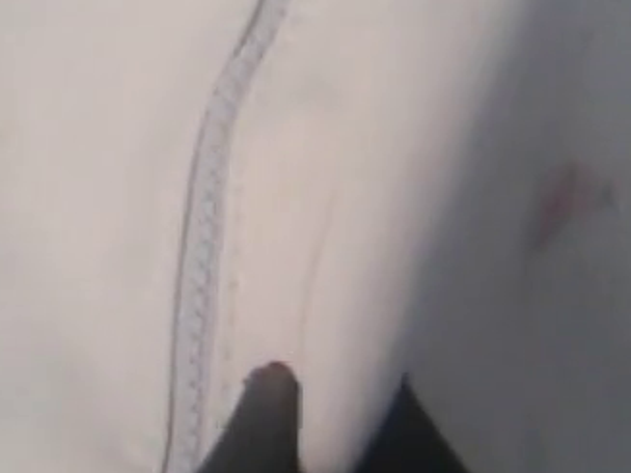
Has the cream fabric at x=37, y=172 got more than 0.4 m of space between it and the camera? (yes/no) no
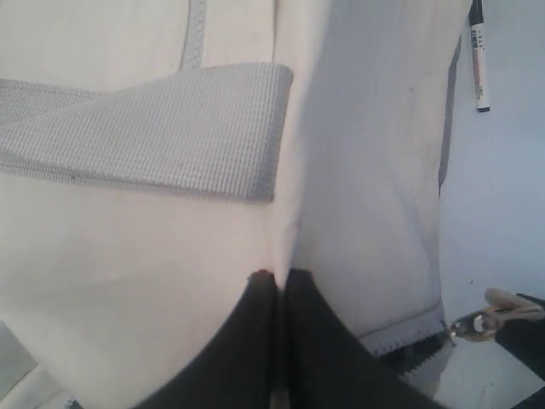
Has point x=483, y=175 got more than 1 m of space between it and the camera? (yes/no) no
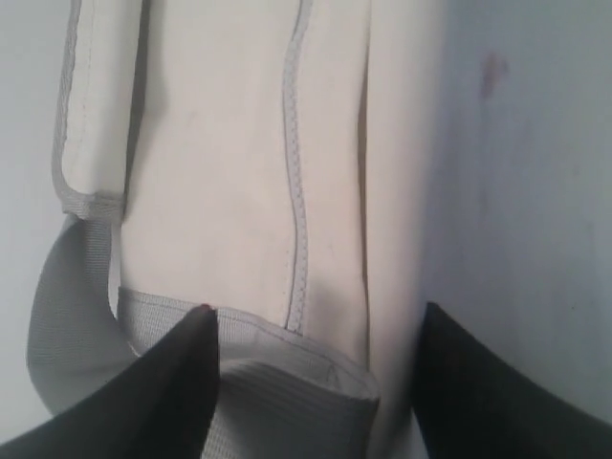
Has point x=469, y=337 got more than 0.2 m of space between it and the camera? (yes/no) no
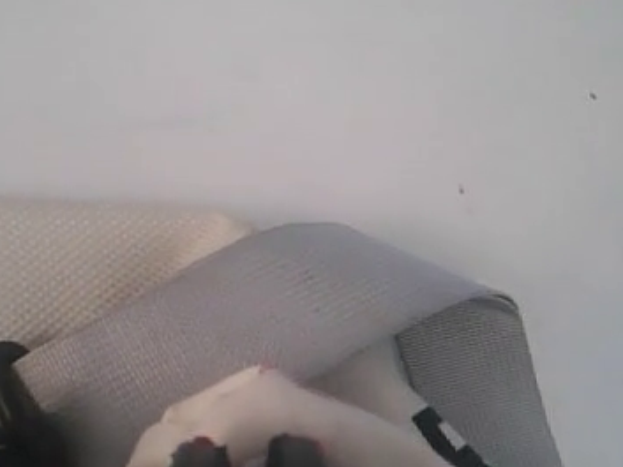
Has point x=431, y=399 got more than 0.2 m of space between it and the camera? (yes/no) yes
